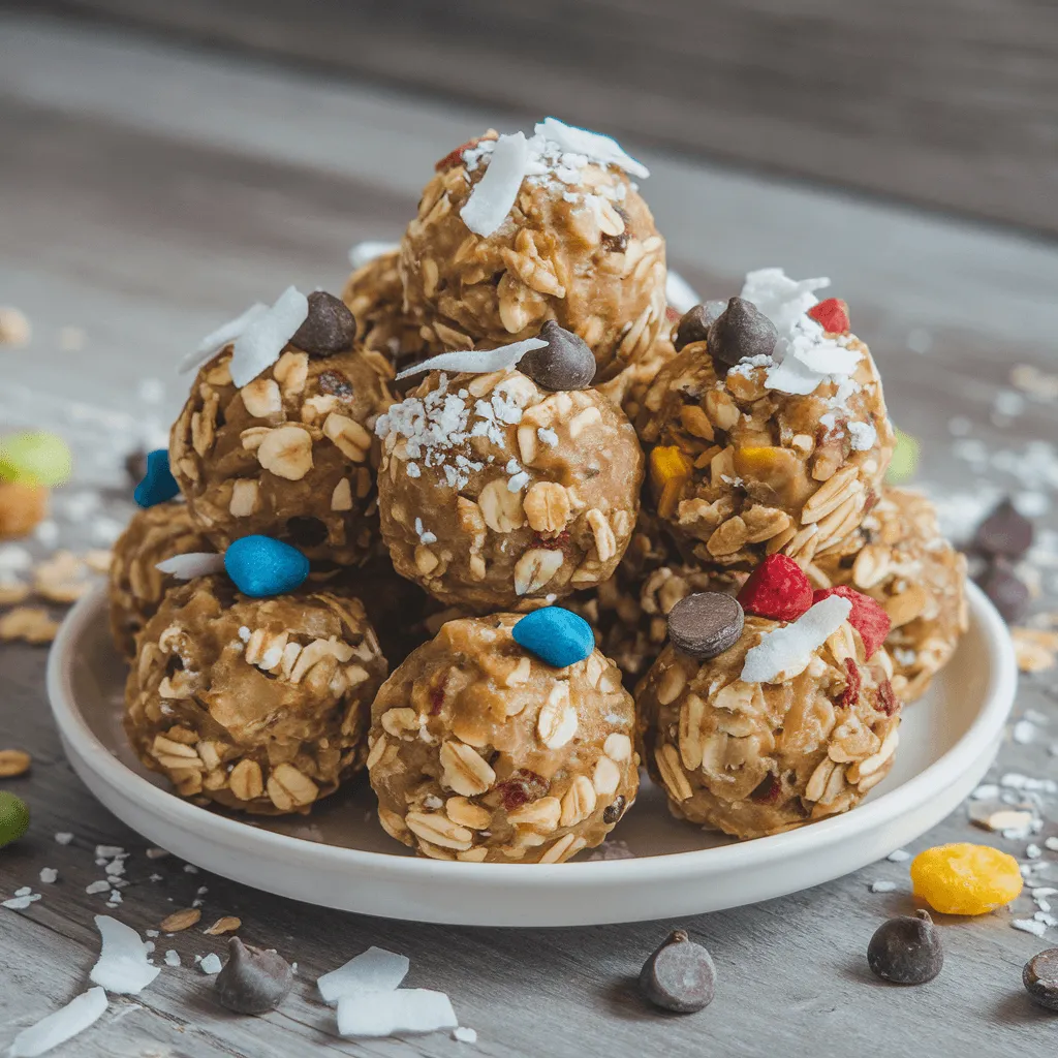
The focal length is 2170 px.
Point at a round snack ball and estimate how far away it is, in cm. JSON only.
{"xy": [765, 435], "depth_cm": 34.0}
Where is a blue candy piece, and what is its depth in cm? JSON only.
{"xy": [556, 635], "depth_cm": 33.1}
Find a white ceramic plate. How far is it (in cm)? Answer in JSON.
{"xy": [536, 889], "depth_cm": 32.8}
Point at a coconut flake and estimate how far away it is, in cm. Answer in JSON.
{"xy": [477, 359], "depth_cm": 33.8}
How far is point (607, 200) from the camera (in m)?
0.35
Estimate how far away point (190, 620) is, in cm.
35.2
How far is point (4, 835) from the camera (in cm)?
37.0
